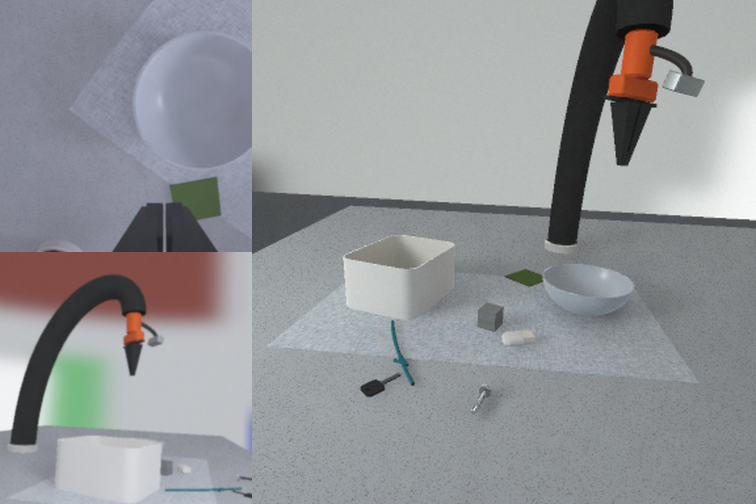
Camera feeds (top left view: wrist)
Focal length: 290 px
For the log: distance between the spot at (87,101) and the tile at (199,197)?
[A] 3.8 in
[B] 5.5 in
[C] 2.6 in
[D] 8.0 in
D
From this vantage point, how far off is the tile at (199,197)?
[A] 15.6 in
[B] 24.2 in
A
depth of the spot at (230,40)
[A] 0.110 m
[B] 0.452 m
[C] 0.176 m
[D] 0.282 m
D
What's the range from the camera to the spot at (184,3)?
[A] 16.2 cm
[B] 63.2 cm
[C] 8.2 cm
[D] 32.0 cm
D
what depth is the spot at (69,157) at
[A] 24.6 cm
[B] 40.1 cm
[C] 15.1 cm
B
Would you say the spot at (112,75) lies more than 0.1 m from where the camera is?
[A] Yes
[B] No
A
